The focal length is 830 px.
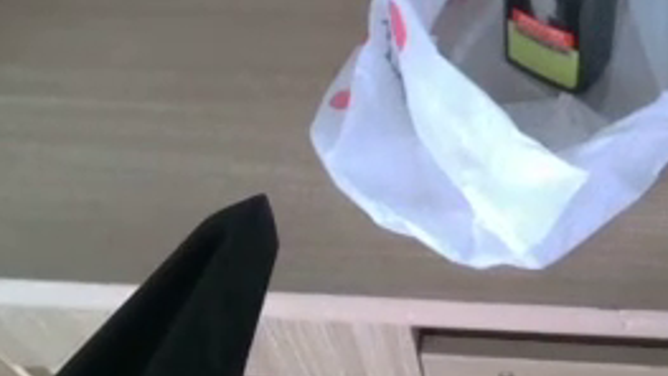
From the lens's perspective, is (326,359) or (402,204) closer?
(402,204)

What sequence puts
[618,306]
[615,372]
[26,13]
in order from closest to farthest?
[618,306]
[615,372]
[26,13]

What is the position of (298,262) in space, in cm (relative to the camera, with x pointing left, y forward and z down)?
(1.8, 46.3, 4.1)

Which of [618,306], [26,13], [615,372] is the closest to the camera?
[618,306]

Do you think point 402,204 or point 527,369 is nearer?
point 402,204

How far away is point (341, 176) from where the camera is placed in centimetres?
44.0

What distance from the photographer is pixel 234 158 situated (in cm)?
51.5

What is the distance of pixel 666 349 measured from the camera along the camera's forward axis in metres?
0.48

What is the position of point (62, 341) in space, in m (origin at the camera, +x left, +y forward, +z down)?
(0.164, 0.564, 0.097)

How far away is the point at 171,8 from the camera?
1.998 ft

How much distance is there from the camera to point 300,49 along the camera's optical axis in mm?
567

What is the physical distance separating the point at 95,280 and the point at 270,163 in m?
0.11

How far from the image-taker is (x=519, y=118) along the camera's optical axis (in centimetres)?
49.7

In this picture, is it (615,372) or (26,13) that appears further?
(26,13)

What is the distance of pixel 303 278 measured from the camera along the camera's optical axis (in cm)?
45.6

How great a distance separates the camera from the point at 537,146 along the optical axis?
1.207ft

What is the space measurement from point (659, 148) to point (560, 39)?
0.10 m

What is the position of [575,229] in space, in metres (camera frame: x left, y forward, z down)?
(-0.122, 0.423, 0.022)

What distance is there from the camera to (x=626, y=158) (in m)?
0.40

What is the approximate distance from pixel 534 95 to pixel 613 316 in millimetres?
156

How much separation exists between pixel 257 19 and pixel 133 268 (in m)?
0.20

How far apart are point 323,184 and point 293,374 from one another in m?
0.15

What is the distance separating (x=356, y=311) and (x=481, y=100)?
0.14 m
